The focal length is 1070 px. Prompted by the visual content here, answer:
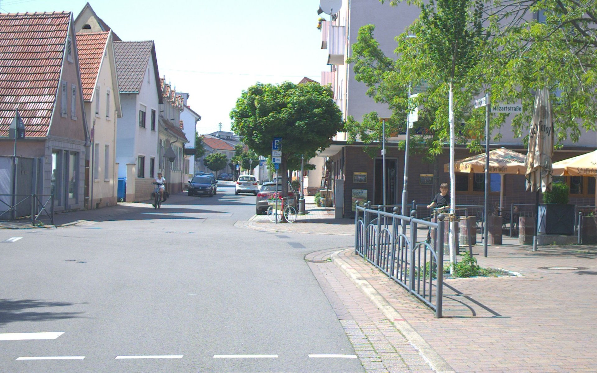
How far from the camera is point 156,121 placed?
6130cm

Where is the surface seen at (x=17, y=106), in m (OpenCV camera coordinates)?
(-10.10, -2.74, 38.59)

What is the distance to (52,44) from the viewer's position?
4017 cm

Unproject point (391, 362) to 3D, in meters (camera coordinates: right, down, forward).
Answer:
(0.75, 1.40, 8.39)

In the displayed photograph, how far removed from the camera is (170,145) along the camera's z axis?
224 ft

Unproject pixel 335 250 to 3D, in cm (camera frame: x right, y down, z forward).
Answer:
(84, 145, 2314)

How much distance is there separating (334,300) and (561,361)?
4748 mm

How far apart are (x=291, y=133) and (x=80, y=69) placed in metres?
9.32

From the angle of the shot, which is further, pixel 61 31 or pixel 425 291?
pixel 61 31

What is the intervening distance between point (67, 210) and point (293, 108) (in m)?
9.24

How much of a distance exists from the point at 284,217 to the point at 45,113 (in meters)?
9.38

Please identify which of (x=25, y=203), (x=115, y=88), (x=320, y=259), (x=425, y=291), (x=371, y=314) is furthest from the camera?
(x=115, y=88)

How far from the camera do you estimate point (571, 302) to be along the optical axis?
39.4 ft

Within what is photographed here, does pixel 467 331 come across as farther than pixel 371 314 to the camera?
No

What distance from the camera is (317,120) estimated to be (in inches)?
1460

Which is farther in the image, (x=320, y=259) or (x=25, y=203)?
(x=25, y=203)

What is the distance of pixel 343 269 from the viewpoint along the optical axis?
18297 mm

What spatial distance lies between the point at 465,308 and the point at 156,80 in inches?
1984

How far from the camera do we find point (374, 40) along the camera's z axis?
35045 mm

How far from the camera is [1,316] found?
11521mm

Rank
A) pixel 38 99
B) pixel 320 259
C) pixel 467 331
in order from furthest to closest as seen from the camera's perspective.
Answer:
1. pixel 38 99
2. pixel 320 259
3. pixel 467 331

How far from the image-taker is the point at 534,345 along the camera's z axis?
903cm

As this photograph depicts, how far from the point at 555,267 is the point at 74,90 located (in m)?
26.4
